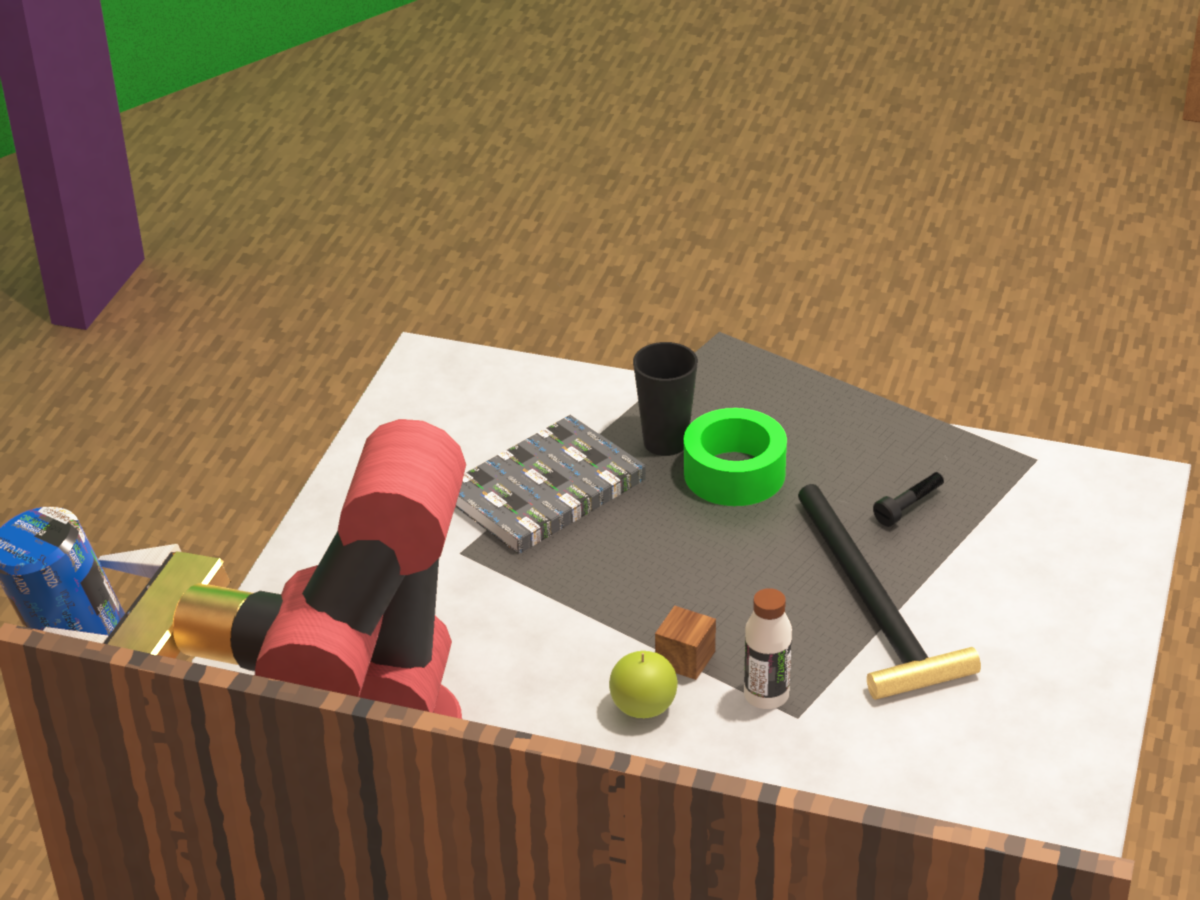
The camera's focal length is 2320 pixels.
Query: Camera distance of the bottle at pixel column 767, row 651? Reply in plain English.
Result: The distance between the lens and the bottle at pixel column 767, row 651 is 7.2 ft.
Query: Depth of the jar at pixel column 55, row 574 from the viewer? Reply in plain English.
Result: The distance between the lens and the jar at pixel column 55, row 574 is 6.9 ft.
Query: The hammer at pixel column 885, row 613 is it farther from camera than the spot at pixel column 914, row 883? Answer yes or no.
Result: Yes
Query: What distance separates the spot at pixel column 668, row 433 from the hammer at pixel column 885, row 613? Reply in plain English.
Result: Between the spot at pixel column 668, row 433 and the hammer at pixel column 885, row 613, the distance is 1.2 ft.
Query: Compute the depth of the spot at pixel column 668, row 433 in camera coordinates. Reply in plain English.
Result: Seen from the camera, the spot at pixel column 668, row 433 lies at a depth of 8.3 ft.
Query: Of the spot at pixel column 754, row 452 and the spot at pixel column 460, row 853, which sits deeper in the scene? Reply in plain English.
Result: Between the spot at pixel column 754, row 452 and the spot at pixel column 460, row 853, the one lying at greater depth is the spot at pixel column 754, row 452.
